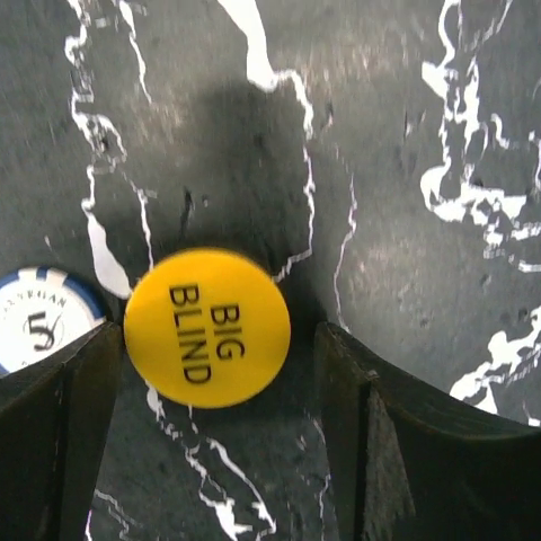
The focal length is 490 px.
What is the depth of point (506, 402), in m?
0.159
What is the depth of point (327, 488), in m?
0.169
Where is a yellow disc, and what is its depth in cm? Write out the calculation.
Location: (205, 316)
Edges: (148, 274), (268, 383)
Span in pixels = sqrt((268 - 148)^2 + (383 - 274)^2) = 162 px
Physical span: about 4.9 cm
Distance from the camera = focal length * physical span / span in pixels = 490 * 4.9 / 162 = 14.8 cm
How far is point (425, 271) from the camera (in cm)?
14.6
